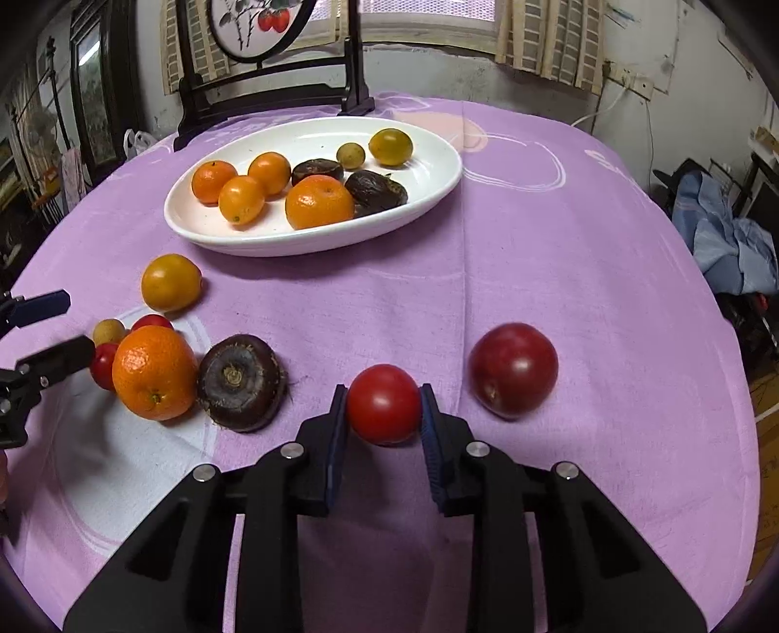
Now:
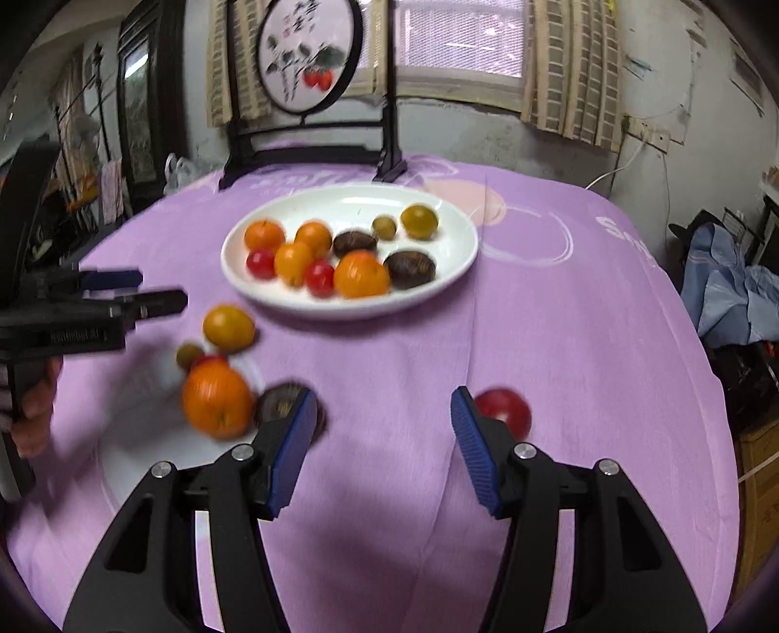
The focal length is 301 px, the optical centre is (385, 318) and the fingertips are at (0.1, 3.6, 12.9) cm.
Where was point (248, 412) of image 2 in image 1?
[190, 383]
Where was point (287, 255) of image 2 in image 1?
[234, 189]
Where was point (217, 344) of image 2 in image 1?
[157, 307]
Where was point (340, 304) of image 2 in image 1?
[297, 234]
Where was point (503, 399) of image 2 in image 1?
[519, 340]
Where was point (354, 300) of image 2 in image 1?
[314, 228]
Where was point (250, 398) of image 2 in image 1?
[192, 365]
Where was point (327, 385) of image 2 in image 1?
[287, 337]
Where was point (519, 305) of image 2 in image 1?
[515, 230]
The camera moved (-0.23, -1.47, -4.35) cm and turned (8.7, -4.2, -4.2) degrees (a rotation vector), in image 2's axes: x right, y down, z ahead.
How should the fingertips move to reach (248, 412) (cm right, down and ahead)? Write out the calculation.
Match in image 1: (190, 383)
Lens distortion: too large to triangulate
Estimated depth ~ 15.3 cm
Right of the camera ~ -7.9 cm
Down from the camera ~ 5.4 cm
From the fingertips = (right, down, depth) - fingertips = (-7.9, 5.4, 15.3) - (0.1, 3.6, 12.9) = (-8.0, 1.8, 2.4) cm
Is that point where the fingertips would close? no
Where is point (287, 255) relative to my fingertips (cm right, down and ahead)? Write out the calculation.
Match in image 1: (234, 189)
Lens distortion: too large to triangulate
Estimated depth ~ 24.2 cm
Right of the camera ~ -8.3 cm
Down from the camera ~ -5.4 cm
From the fingertips = (right, down, depth) - fingertips = (-8.3, -5.4, 24.2) - (0.1, 3.6, 12.9) = (-8.4, -9.0, 11.3) cm
Is that point where the fingertips would close? no
